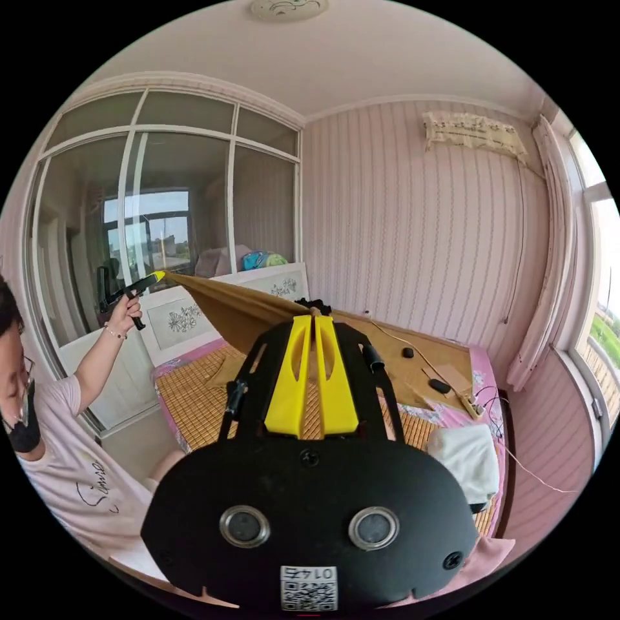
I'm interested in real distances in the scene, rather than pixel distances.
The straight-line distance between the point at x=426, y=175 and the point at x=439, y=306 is 113 cm.
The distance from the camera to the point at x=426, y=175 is 102 cm.
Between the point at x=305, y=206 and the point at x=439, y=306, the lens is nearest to the point at x=439, y=306.
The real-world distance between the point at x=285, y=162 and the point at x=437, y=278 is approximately 203 cm.
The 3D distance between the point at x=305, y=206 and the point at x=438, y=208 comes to 139 cm.
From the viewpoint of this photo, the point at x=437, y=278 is 131 cm away.
